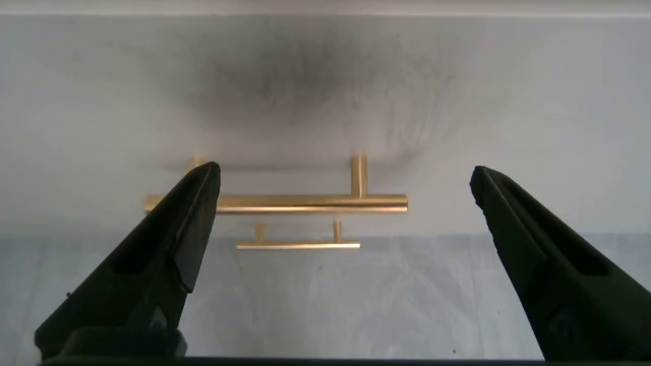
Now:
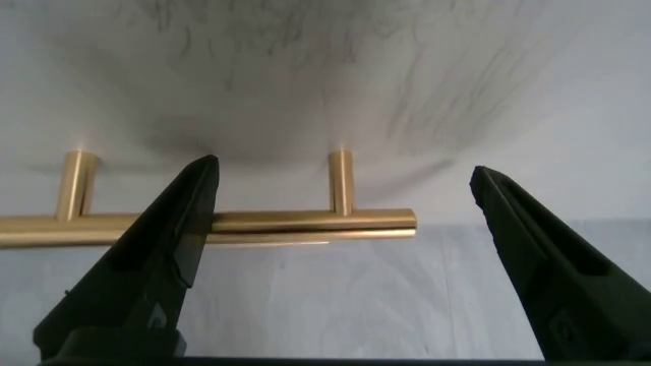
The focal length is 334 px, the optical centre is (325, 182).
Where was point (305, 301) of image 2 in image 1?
[341, 302]
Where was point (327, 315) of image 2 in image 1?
[360, 316]
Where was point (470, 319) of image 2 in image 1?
[498, 325]
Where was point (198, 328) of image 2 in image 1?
[247, 323]
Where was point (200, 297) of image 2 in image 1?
[249, 296]
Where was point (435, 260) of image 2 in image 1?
[463, 268]
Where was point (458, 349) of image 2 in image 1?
[485, 351]
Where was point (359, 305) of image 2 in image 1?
[390, 308]
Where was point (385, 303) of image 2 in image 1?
[414, 307]
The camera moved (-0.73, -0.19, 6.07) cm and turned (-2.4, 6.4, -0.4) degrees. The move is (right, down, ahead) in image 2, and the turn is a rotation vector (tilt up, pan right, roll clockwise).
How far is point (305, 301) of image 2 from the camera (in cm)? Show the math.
Match in image 1: (341, 302)
Lens distortion: small
With the camera's turn undone = (341, 302) rotated by (2.4, -6.4, 0.4) degrees = (303, 287)
Disparity in y = 287 - 301 = -14 px
Pixels from centre = 287 - 182 = 105 px
Depth = (focal length * move down - pixels from centre * move ahead) / disparity = (334 * (-0.19) - 105 * 6.07) / (-14) = (-63.46 - 637.35) / (-14) = -700.81 / (-14) = 50.1 cm
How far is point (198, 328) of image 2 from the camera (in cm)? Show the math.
Match in image 1: (247, 323)
Lens distortion: small
With the camera's turn undone = (247, 323) rotated by (2.4, -6.4, 0.4) degrees = (207, 310)
Disparity in y = 310 - 328 = -18 px
Pixels from centre = 310 - 182 = 128 px
Depth = (focal length * move down - pixels from centre * move ahead) / disparity = (334 * (-0.19) - 128 * 6.07) / (-18) = (-63.46 - 776.96) / (-18) = -840.42 / (-18) = 46.7 cm
